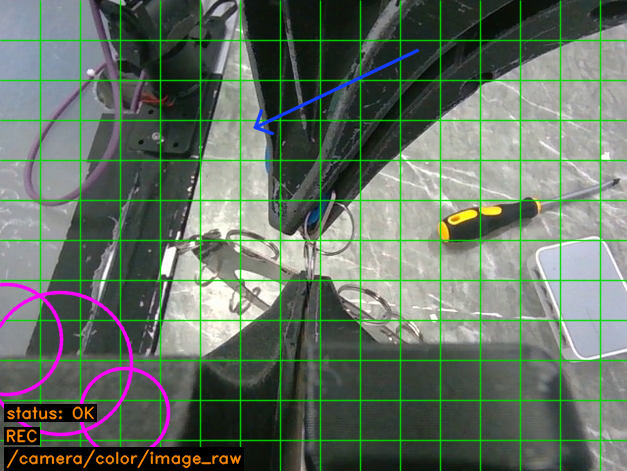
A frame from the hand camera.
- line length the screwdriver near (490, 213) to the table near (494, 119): 13.1 cm
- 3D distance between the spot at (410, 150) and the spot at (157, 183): 27.7 cm
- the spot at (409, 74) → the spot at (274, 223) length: 7.4 cm
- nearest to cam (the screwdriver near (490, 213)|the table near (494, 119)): The screwdriver
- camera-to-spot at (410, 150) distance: 45.8 cm
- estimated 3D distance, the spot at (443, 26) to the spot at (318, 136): 5.0 cm
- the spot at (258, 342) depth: 8.8 cm
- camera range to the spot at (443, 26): 8.7 cm
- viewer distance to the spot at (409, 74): 10.0 cm
